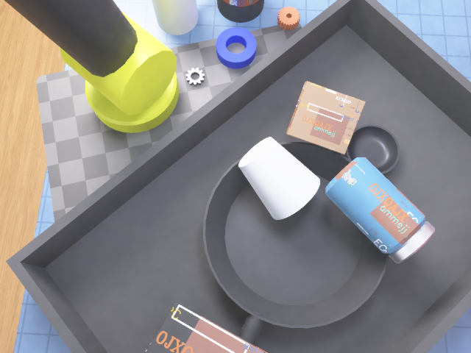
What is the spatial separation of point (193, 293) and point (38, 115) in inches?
38.82

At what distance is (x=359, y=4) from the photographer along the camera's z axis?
0.661 metres

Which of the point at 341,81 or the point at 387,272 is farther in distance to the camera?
the point at 341,81

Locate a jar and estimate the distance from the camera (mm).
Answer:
(380, 209), 519 mm

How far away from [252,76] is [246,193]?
161mm

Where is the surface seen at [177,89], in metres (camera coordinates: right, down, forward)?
(-0.085, -0.129, 0.668)

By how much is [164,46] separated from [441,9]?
0.462m

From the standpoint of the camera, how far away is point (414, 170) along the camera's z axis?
0.647 m

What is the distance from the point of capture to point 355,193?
1.733ft

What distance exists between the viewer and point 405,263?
1.997 ft

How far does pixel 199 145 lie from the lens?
25.91 inches

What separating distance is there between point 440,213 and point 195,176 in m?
0.346

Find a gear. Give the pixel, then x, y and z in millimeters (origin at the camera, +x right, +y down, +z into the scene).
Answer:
[198,80], at (-56, -145, 683)

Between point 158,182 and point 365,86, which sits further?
point 365,86

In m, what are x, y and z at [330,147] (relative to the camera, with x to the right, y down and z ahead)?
(0.123, -0.038, 0.586)

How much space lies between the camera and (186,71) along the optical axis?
2.284 feet

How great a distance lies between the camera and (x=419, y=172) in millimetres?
646

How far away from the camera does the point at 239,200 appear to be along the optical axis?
63.0cm
